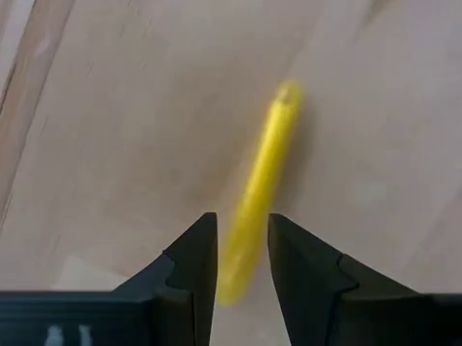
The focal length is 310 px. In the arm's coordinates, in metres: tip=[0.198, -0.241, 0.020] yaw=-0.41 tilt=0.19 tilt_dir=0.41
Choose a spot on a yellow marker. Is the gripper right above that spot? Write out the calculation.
Yellow marker: at (260, 173)
Where the gripper would land: (237, 213)
Error right in the image ≈ 0.009 m
Error up in the image ≈ 0.017 m
Image right, in the arm's axes = (cos(yaw), sin(yaw)) = (cos(-0.41), sin(-0.41)) = (0.917, -0.399)
Image up, in the arm's axes = (-sin(yaw), cos(yaw)) = (0.399, 0.917)
Move = error right * image right + error up * image up = 0.009 * (0.917, -0.399) + 0.017 * (0.399, 0.917) = (0.015, 0.012) m
New position = tip + move = (0.198, -0.241) + (0.015, 0.012) = (0.213, -0.229) m
Distance to move = sqrt(0.015^2 + 0.012^2) = 0.019 m
Lined up (within 0.02 m)? 0.019 < 0.02, so yes
